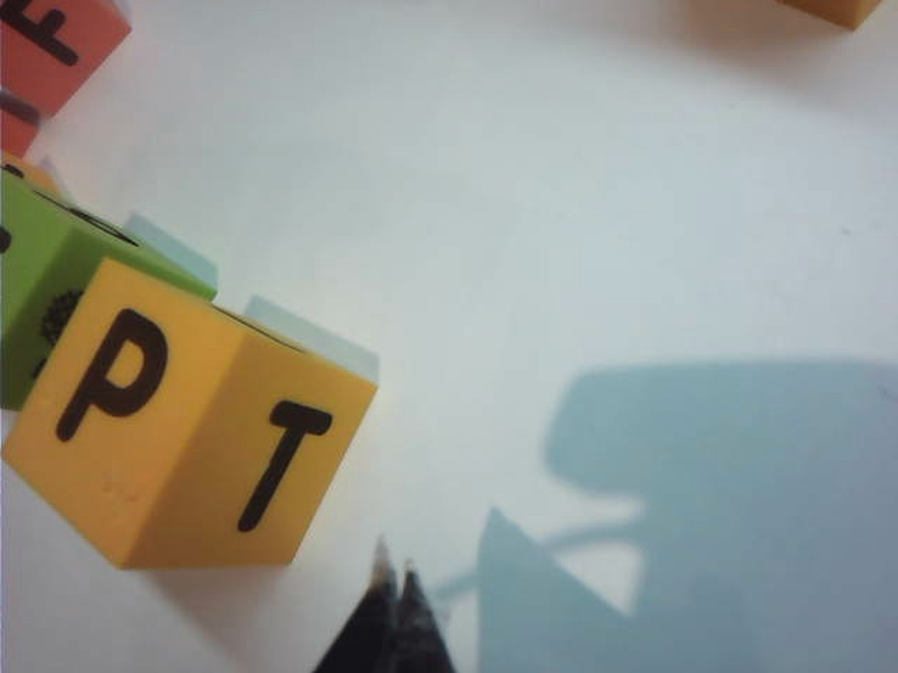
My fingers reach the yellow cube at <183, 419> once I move 4.5 centimeters left, 0.3 centimeters up and 3.4 centimeters forward.
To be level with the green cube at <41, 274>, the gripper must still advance 7.8 centimeters.
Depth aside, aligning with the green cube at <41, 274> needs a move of 9.5 centimeters left and 1.2 centimeters up.
